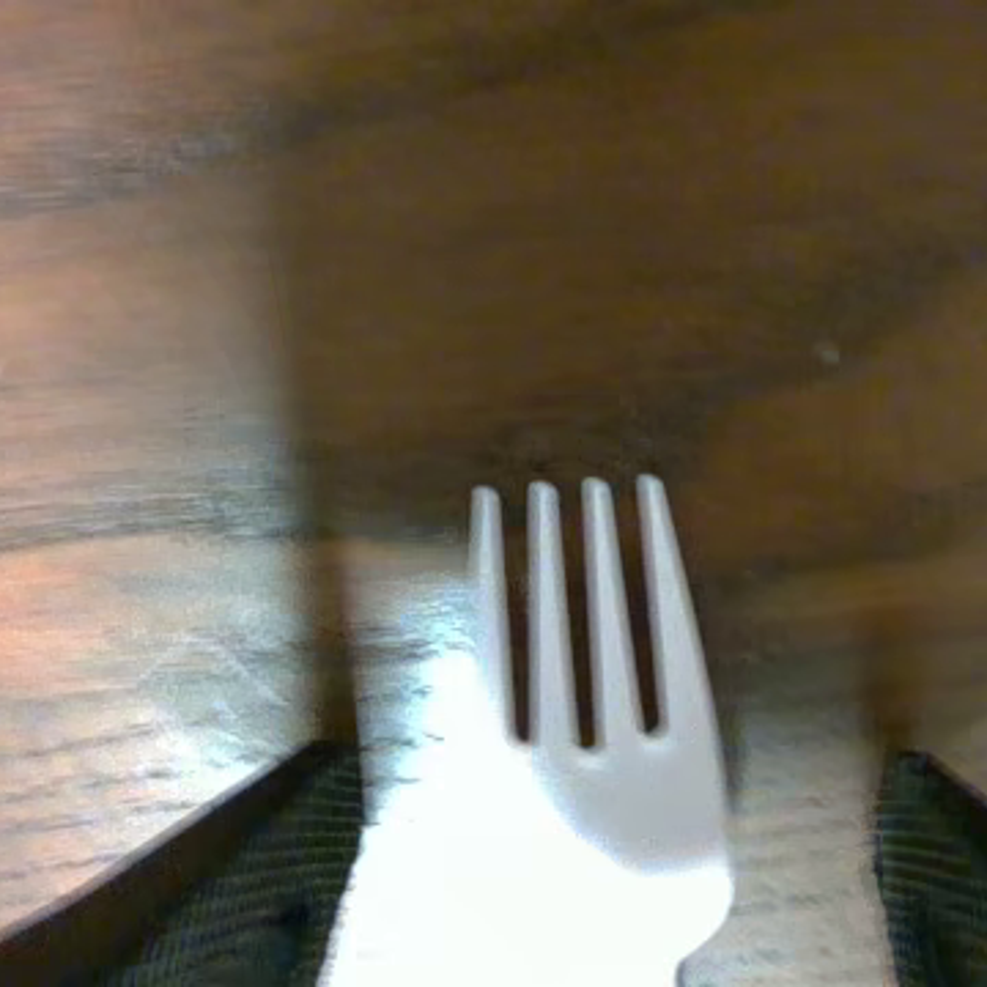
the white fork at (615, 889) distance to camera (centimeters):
9
